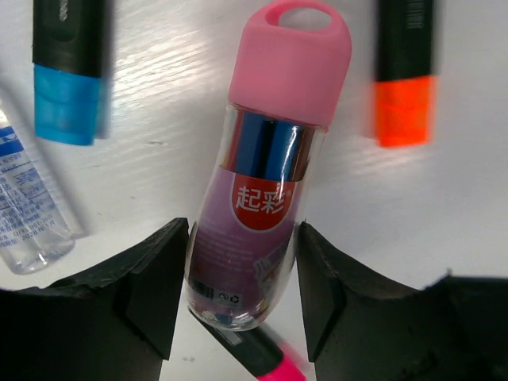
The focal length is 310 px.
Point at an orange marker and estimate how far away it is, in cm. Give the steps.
Position in the image: (406, 79)
Edges: (375, 73), (433, 73)
Apparent span = 433 - 375 = 58 px
Physical span ~ 2.5 cm
Depth = focal length * physical span / apparent span = 310 * 2.5 / 58 = 13.4 cm
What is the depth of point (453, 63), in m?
0.152
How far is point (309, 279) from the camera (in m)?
0.111
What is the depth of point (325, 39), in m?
0.114
